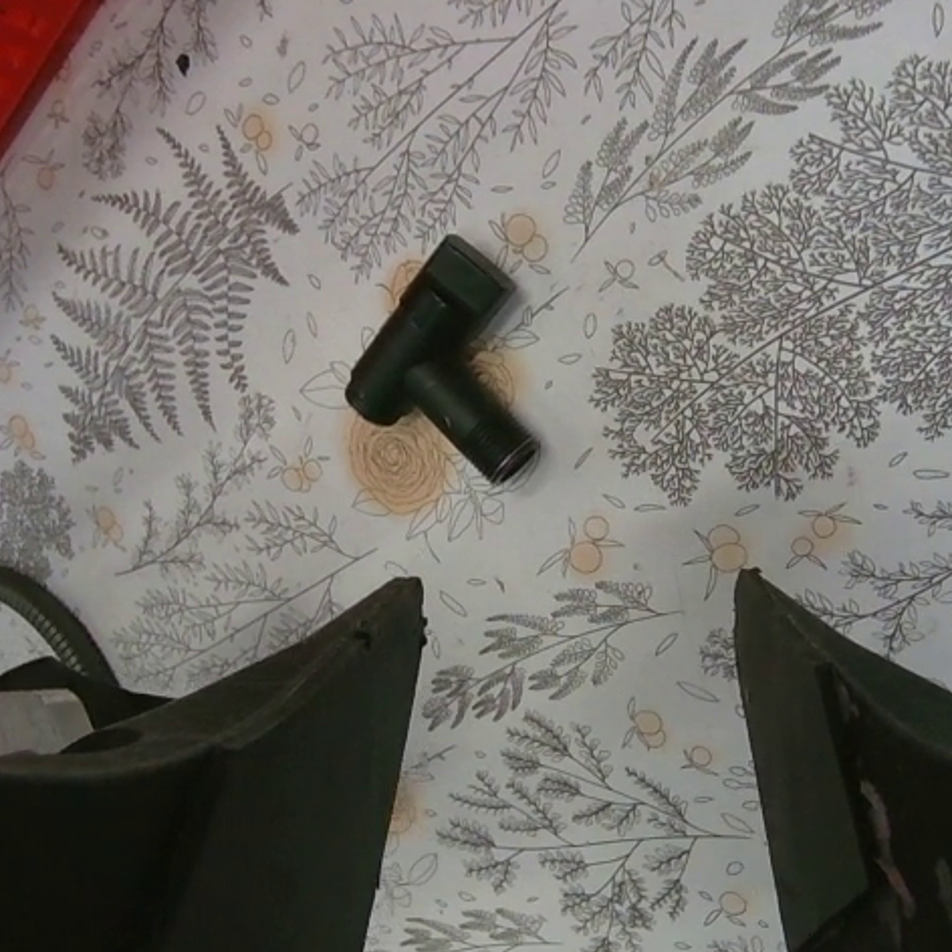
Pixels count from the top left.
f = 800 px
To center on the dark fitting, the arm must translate left.
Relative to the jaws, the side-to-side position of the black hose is twenty-seven centimetres to the left.
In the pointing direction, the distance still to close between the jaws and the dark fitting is eleven centimetres.
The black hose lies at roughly thirty-six centimetres from the camera.
